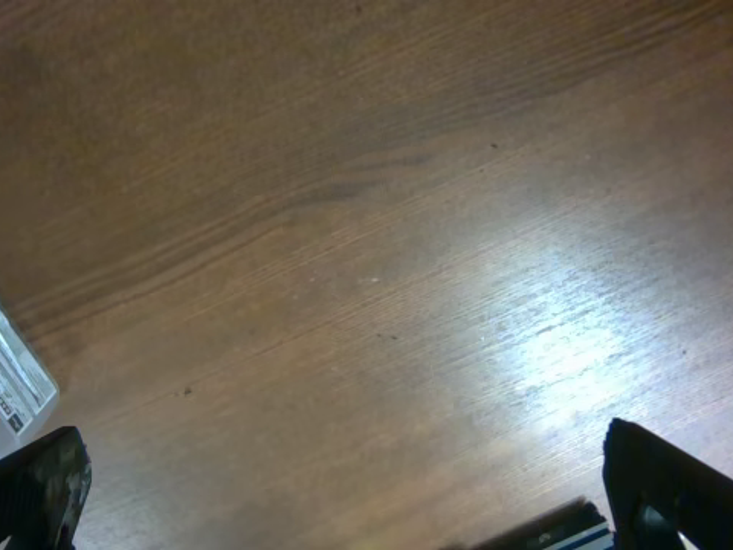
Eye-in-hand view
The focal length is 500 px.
**Question:** From where the camera stands, is the surface at (x=176, y=217) or the surface at (x=312, y=437) closer?
**Answer:** The surface at (x=176, y=217)

**Question:** How far does the camera sit from the surface at (x=506, y=217)?
**Answer:** 13.7 inches

**Question:** Who's closer to the camera, the surface at (x=487, y=84) or the surface at (x=439, y=385)?
**Answer:** The surface at (x=487, y=84)

**Question:** Please report the distance between the lens and the surface at (x=228, y=214).
**Answer:** 12.5 inches

**Question:** What distance separates the surface at (x=37, y=307) from the camera?
**Answer:** 12.4 inches

